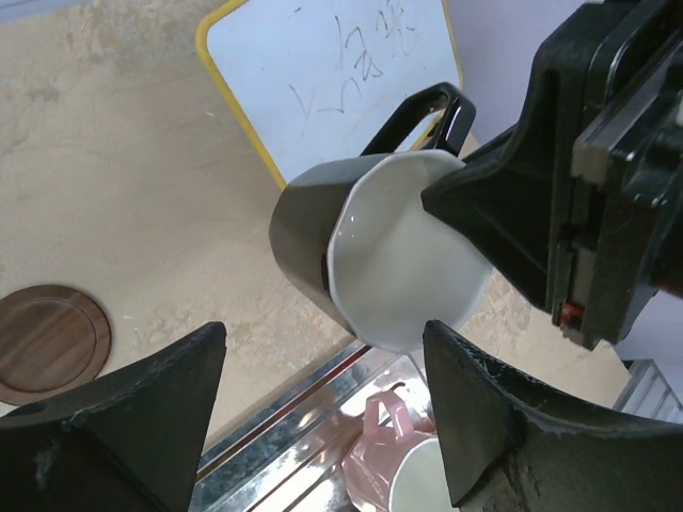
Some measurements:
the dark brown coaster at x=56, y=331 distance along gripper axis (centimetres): 9.3
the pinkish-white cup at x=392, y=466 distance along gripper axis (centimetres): 0.7
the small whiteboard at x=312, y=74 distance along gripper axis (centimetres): 26.4
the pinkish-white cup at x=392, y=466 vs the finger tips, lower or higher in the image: lower
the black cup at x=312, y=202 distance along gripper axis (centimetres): 5.3
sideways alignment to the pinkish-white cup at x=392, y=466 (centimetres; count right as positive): 4.0
